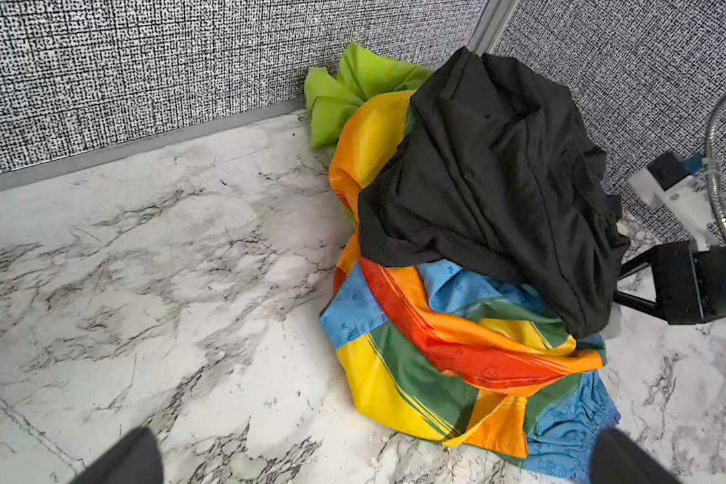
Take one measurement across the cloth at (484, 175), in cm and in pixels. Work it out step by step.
Real size ≈ 19.9 cm
Opposite edges: (400, 144), (615, 224)
Size in pixels = √((615 - 400)² + (224 - 144)²) = 229 px
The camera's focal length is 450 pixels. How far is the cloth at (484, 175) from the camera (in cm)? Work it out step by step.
Distance = focal length × real size / size in pixels = 450 × 19.9 / 229 = 39.1 cm
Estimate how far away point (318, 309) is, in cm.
41.5
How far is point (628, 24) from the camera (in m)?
0.662
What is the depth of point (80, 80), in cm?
42.7
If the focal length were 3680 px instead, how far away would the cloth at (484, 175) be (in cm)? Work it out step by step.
Distance = focal length × real size / size in pixels = 3680 × 19.9 / 229 = 319.8 cm
